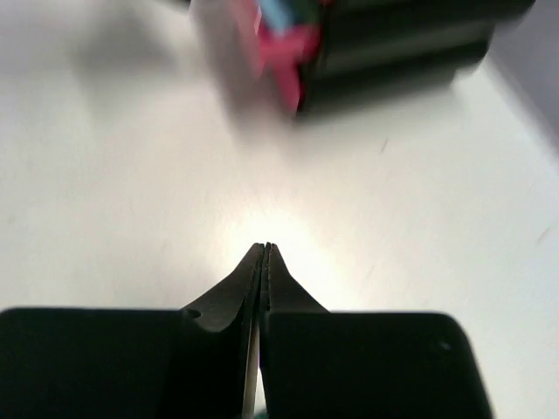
> Depth ordering question: the surface at (212,65) in front of the blurred cabinet located at (410,44) relative to the camera? Answer yes or no.
No
> How far does the surface at (113,120) lie from the point of view of this shot in meters? Number only.
0.302
> Let me check the distance from the surface at (113,120) to the blurred cabinet located at (410,44). Use meters. Number only.
0.261
> How far into the scene is the surface at (259,147), counting from the camera in meters? Number only.
0.309
> From the camera, how far is the surface at (79,180) in meters? Number only.
0.281
